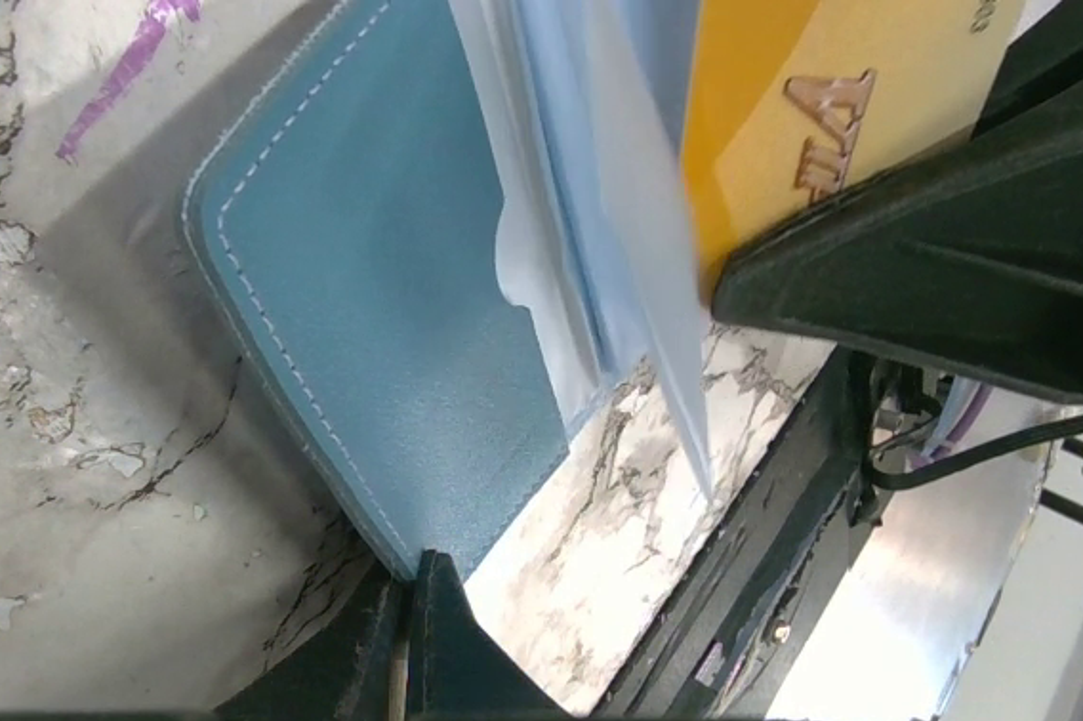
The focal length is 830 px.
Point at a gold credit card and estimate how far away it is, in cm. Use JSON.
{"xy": [841, 84], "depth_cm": 14.3}
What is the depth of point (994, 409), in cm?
46.8
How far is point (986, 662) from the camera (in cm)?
214.8
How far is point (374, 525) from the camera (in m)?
0.121
